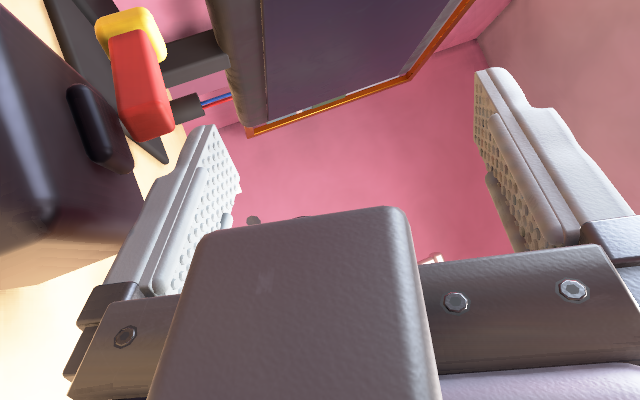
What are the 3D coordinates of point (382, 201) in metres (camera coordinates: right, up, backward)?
(0.405, -0.010, -2.635)

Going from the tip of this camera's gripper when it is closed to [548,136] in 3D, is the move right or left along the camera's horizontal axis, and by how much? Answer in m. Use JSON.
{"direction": "right", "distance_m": 0.049}

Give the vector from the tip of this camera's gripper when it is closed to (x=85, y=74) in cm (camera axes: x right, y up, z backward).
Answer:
(-22.3, 8.7, -21.4)

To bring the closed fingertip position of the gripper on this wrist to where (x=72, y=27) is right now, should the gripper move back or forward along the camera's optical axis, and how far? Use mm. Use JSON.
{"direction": "forward", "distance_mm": 231}

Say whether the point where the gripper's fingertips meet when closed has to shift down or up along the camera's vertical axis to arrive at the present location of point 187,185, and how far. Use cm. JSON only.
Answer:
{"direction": "down", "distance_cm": 2.2}

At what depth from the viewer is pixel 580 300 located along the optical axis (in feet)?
0.204

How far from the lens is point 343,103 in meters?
2.538

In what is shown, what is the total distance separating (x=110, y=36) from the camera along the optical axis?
0.179 meters

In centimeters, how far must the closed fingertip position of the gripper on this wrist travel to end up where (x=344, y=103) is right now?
246.4

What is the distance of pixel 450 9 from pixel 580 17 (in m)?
1.908

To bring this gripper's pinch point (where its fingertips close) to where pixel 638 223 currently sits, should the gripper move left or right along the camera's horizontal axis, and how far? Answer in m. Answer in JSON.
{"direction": "right", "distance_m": 0.052}

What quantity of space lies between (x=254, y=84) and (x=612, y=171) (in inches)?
91.25

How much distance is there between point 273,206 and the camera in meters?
2.554

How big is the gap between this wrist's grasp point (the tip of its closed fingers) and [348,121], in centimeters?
257.3

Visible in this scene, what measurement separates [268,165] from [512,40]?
1715 millimetres

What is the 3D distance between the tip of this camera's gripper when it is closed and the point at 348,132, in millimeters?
2551

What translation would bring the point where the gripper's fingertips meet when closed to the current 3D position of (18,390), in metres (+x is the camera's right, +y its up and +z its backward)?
(-0.128, -0.102, -0.005)

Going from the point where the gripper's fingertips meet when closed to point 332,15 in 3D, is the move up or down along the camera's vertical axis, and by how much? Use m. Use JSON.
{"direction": "up", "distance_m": 0.194}

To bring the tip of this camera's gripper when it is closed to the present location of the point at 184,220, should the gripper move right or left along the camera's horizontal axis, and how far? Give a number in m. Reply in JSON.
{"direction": "left", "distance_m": 0.049}

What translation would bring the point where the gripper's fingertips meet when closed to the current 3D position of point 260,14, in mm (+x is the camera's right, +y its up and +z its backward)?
(-73, 173, -282)
